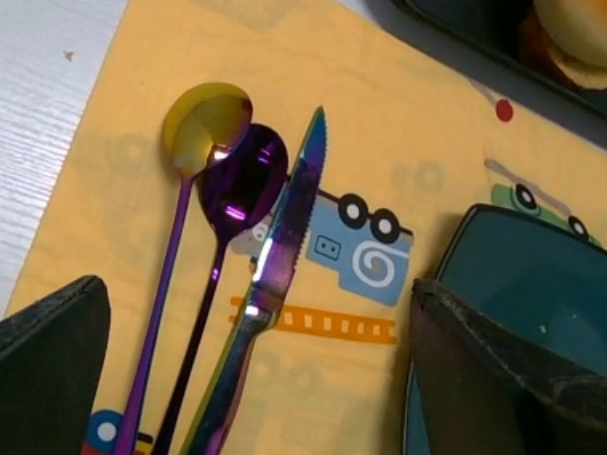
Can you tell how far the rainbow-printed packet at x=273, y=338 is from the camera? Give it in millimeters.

No rainbow-printed packet in view

